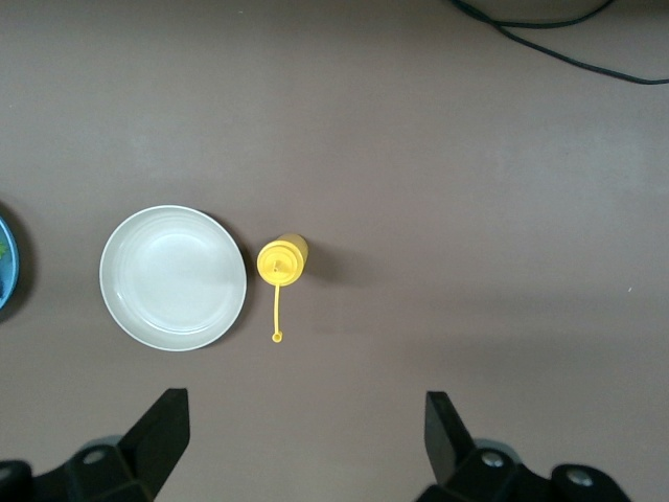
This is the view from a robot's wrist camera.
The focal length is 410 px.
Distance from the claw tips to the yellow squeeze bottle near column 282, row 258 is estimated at 25 cm.
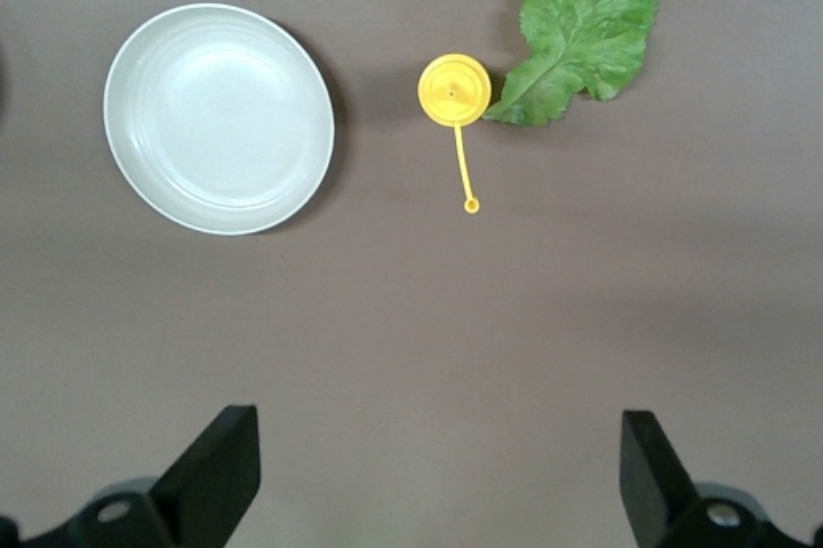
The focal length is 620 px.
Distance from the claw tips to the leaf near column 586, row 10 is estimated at 43 cm.
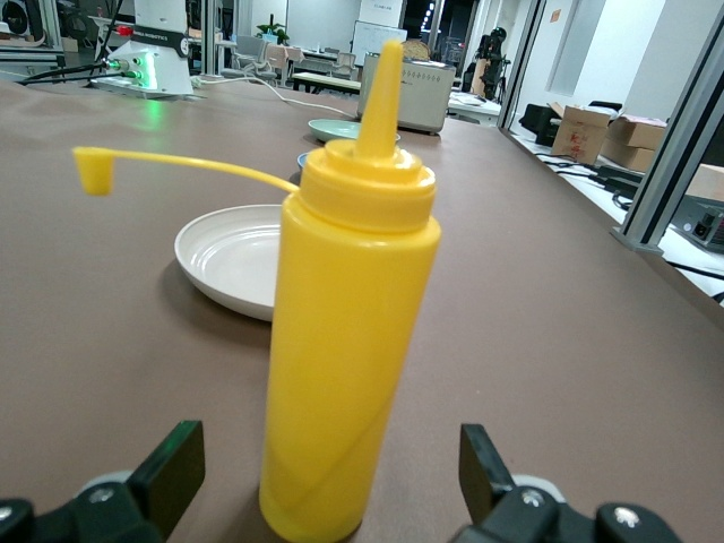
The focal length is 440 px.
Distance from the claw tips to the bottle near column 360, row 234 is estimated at 9 cm.
